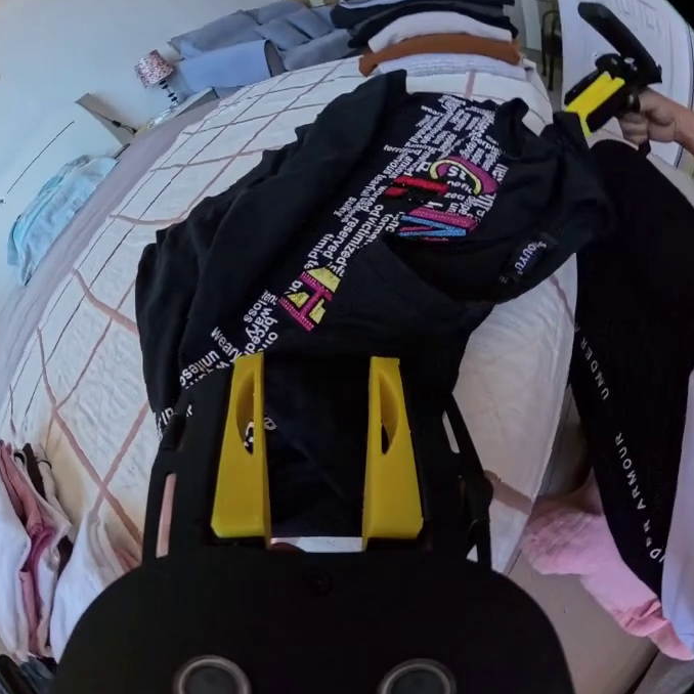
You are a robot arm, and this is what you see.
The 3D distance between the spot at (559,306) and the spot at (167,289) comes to 39.0 cm.
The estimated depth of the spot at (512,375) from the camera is 19.1 cm.
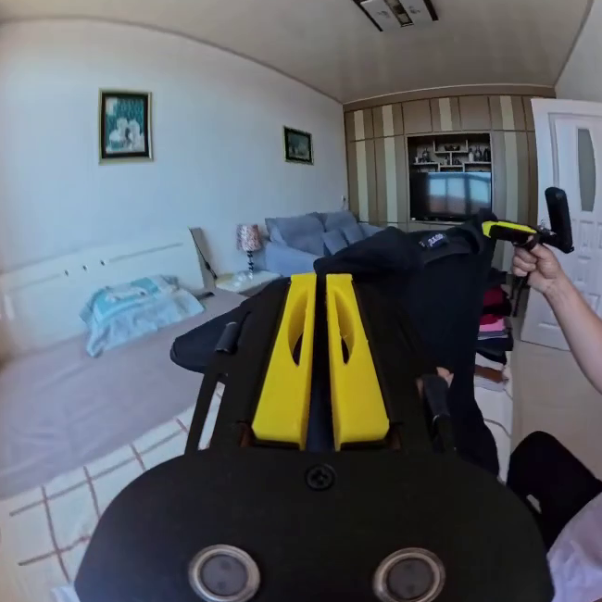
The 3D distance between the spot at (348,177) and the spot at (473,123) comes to 233.2 cm.
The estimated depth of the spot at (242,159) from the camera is 252.7 cm.
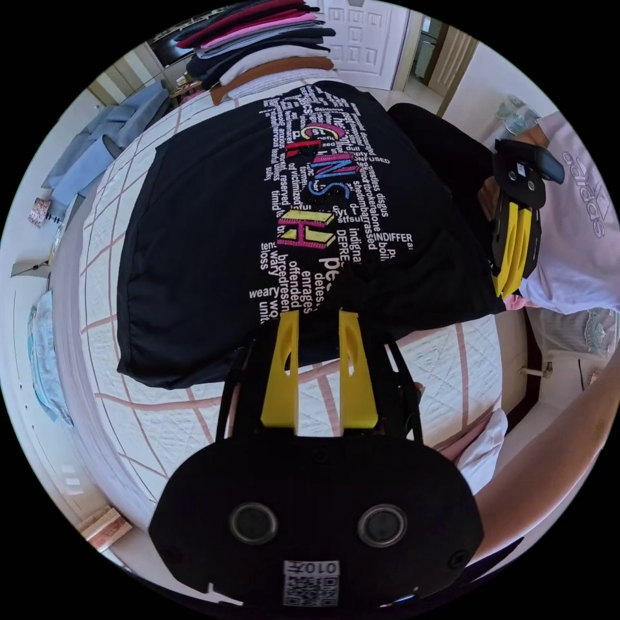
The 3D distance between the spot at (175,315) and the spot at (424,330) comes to 35.5 cm.
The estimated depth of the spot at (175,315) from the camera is 22.8 cm.
